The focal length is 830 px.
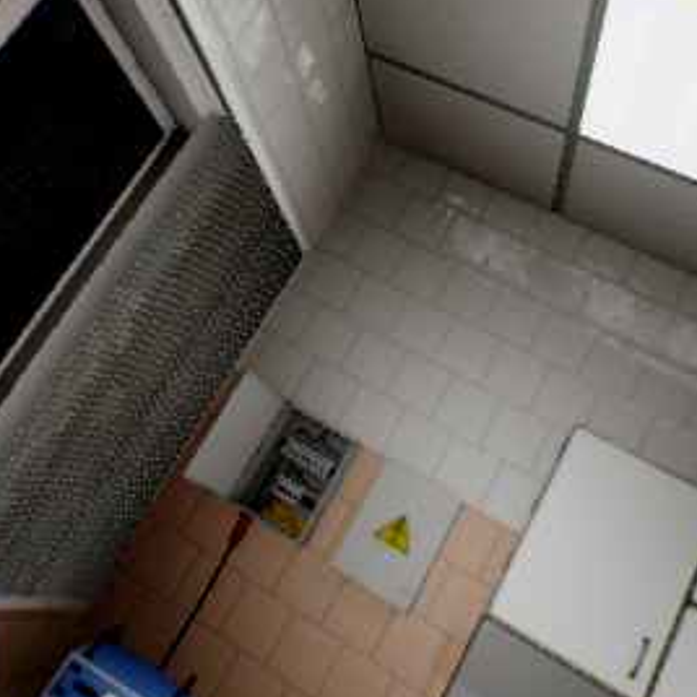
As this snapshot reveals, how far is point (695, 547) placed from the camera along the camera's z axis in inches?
127

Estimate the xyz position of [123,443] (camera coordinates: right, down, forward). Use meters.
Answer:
(-0.80, 0.32, 3.04)

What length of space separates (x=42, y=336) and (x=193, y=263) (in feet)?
1.79

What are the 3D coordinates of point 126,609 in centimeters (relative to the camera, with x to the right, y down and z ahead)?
(-99, 113, 388)

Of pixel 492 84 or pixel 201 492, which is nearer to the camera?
pixel 492 84

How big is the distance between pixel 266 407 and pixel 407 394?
67 cm

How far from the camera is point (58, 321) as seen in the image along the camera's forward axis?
9.02 ft

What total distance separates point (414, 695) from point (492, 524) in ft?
2.46

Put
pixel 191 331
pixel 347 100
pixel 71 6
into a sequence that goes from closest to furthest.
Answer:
1. pixel 71 6
2. pixel 191 331
3. pixel 347 100

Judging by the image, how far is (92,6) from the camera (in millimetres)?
2223

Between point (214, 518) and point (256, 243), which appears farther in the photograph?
point (214, 518)

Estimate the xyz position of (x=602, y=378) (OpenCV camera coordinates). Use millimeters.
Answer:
(1155, 115, 3864)

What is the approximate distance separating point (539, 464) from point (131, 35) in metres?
2.52

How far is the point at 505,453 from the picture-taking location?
12.6 ft

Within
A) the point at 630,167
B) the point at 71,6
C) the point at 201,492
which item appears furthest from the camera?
the point at 201,492

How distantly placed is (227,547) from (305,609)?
0.44 m

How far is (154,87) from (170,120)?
21cm

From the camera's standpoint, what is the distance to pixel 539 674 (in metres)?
3.58

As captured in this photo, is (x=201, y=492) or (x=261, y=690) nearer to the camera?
(x=261, y=690)

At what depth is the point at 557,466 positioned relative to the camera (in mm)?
3371

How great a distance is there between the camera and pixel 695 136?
294cm

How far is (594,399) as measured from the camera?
3844 millimetres

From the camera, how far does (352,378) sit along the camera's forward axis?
13.2 ft
